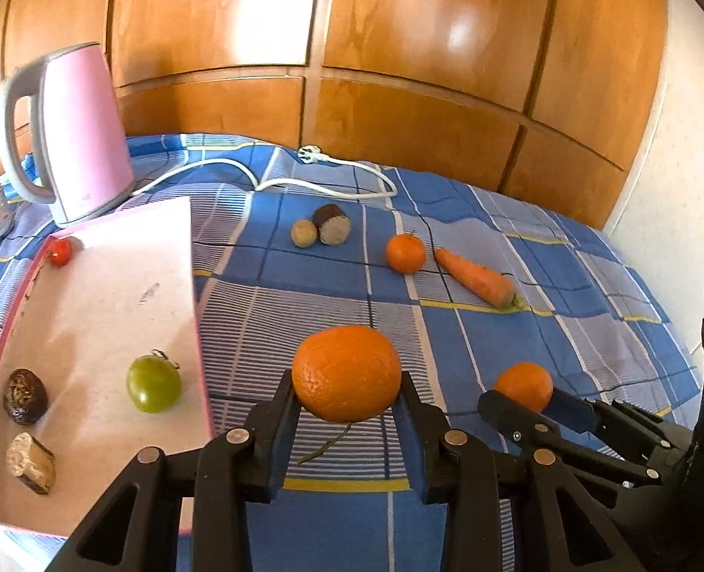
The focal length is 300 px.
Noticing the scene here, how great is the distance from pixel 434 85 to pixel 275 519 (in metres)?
0.558

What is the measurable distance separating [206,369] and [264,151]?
36.8 centimetres

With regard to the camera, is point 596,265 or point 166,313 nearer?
point 166,313

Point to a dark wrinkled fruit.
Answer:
[25, 396]

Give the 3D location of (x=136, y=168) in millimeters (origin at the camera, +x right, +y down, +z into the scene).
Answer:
(-362, -203, 390)

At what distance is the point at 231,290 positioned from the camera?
9.10 inches

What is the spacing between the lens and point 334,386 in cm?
9.4

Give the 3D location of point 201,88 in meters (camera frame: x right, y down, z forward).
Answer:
(-0.242, -0.326, 0.373)

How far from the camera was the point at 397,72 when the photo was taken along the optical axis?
0.389 m

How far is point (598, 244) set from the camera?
46.7 centimetres

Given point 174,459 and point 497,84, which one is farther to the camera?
point 497,84

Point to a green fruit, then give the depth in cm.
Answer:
(153, 383), 13.0 cm

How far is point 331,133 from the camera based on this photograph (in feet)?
1.503

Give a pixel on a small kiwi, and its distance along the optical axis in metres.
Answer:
(303,233), 0.283 metres

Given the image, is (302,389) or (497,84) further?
(497,84)

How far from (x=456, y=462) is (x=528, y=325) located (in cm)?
23.6

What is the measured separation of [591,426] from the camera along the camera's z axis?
117 mm

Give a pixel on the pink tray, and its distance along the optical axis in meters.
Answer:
(116, 309), 0.189 meters

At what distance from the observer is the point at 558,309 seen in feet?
0.933

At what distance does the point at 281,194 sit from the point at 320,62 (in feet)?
0.833

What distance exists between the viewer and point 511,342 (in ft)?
0.775

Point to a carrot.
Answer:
(476, 277)

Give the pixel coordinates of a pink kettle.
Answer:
[72,137]
